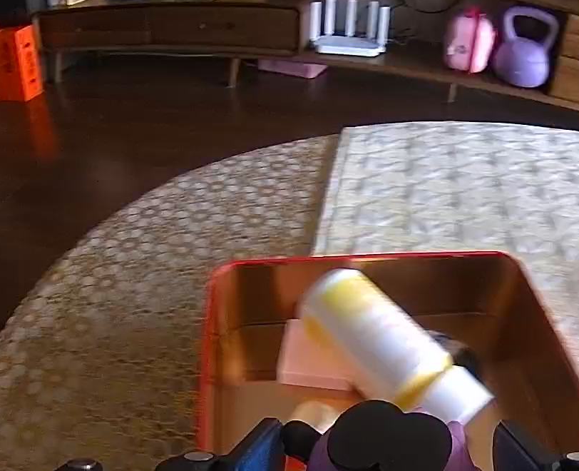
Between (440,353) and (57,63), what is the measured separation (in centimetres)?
226.1

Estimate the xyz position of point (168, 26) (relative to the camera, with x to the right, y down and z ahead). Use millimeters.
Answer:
(-464, -766, 1832)

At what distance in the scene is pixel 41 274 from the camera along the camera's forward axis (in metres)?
1.190

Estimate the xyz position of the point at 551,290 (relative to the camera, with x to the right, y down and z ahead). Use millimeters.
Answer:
(198, 39, 372)

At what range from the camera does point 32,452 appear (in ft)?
0.921

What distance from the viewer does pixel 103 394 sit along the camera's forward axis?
0.315 metres

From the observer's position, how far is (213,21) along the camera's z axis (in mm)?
1775

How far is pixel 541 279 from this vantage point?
382 mm

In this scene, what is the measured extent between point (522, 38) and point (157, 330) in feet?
5.244

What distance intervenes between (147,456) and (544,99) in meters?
1.674

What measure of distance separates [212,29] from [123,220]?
151.6 cm

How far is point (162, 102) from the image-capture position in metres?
1.884

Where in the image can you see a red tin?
[352, 260]

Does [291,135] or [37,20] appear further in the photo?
[37,20]

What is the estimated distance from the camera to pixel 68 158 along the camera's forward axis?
161.4 centimetres

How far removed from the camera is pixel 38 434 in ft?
0.953

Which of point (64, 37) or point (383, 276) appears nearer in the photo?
point (383, 276)

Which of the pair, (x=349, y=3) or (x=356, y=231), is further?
(x=349, y=3)

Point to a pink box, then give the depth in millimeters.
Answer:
[310, 360], 297 millimeters
